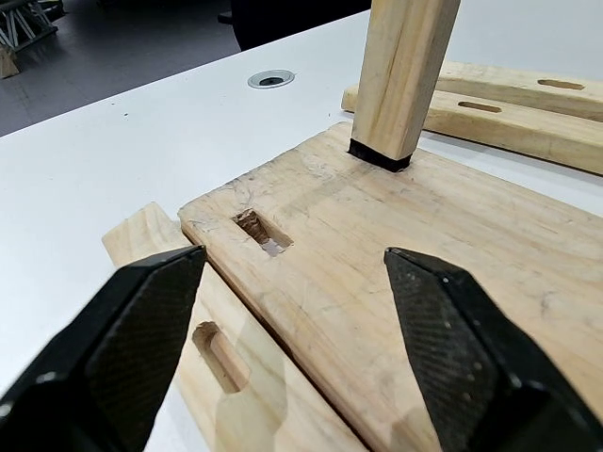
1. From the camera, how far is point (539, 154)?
It's about 8.1 inches away.
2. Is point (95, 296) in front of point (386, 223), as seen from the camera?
yes
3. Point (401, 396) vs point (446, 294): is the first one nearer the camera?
no
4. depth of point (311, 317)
The depth is 4.3 inches.
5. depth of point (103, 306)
That's 2.3 inches.
